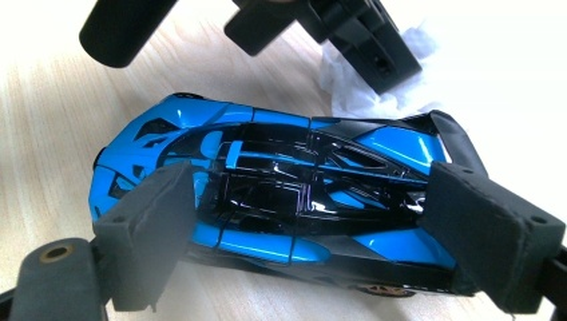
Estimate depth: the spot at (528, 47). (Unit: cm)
Maybe 19.2 cm.

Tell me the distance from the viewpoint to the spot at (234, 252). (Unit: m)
It's about 0.096 m away.

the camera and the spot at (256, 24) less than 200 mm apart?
yes

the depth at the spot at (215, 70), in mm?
176 mm.

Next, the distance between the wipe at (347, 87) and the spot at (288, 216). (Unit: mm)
I'd say 85 mm.

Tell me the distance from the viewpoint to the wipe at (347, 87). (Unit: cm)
Maybe 15.1 cm.

